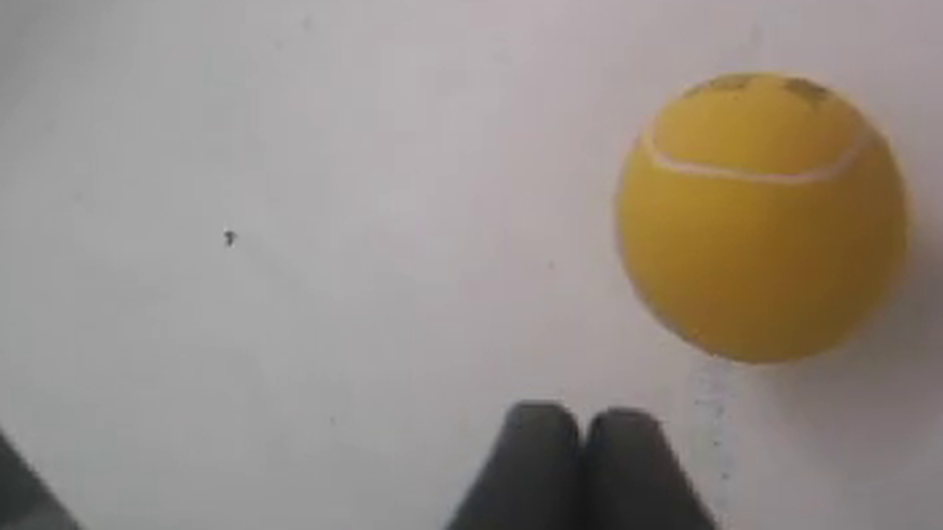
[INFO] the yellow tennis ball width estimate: 2.1 in.
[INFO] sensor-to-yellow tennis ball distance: 9.4 in.
